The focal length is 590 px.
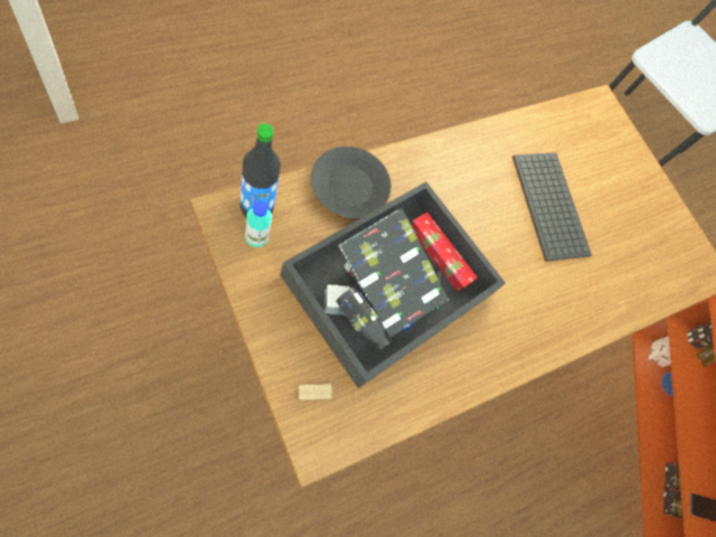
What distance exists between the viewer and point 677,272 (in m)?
1.530

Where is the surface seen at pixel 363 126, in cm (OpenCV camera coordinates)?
(2.1, -60.1, 250.9)

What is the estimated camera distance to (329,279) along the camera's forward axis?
4.326 feet

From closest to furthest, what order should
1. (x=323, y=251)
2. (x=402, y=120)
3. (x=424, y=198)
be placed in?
1. (x=323, y=251)
2. (x=424, y=198)
3. (x=402, y=120)

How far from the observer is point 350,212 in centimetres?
138.1

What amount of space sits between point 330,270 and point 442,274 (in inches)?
10.44

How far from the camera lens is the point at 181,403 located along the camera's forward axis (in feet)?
6.378

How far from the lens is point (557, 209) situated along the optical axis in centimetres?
150.4

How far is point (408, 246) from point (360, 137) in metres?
1.356

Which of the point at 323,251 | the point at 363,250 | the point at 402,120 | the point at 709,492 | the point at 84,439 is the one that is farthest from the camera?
the point at 402,120

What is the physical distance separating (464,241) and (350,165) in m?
0.336

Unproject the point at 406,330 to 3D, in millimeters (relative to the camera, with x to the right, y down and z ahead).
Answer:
(108, 138, 1311)

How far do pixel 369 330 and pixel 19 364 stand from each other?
132.1 cm

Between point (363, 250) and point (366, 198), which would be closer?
point (363, 250)

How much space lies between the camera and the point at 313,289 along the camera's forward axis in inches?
51.25

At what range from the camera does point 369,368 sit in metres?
1.261

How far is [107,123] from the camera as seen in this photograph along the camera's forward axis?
2.268 metres

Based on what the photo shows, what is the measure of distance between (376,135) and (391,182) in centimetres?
114.0

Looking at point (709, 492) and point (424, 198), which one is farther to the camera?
point (709, 492)

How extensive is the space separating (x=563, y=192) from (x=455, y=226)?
0.367m

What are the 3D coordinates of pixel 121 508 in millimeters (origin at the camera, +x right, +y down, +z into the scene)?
(-719, 729, 1795)

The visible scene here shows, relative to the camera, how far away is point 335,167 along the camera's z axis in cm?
142.8
